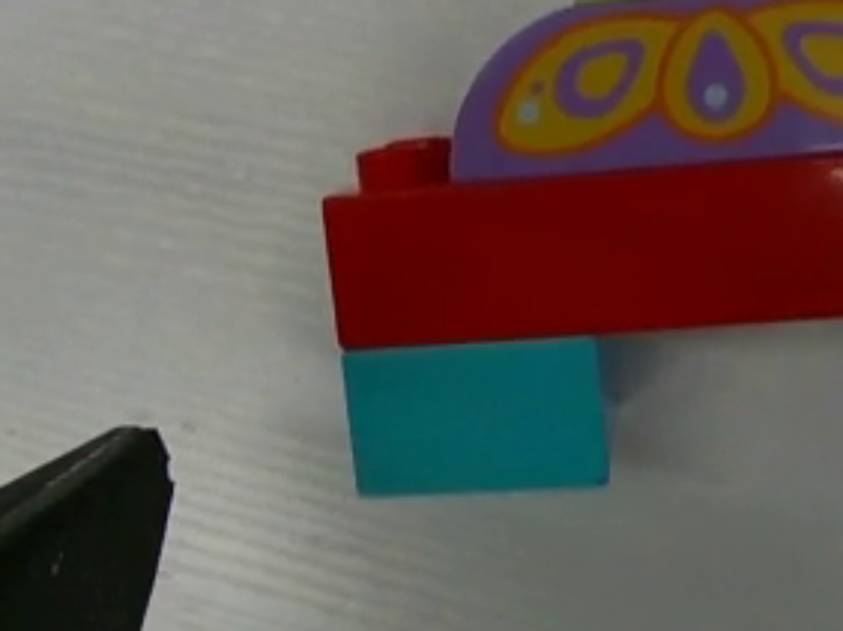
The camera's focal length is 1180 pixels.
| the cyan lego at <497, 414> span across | 0.7 inches |
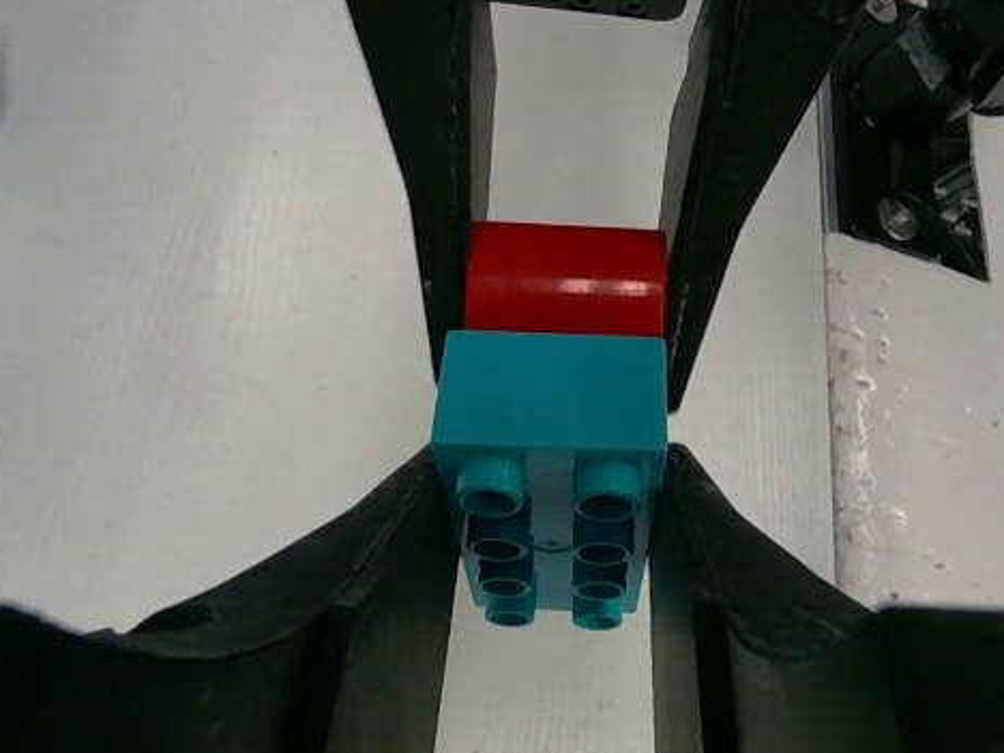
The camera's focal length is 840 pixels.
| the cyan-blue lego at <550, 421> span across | 1.2 inches |
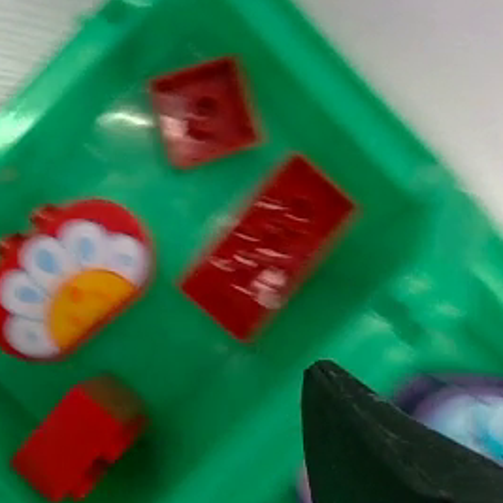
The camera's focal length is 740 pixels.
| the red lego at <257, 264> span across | 1.2 inches |
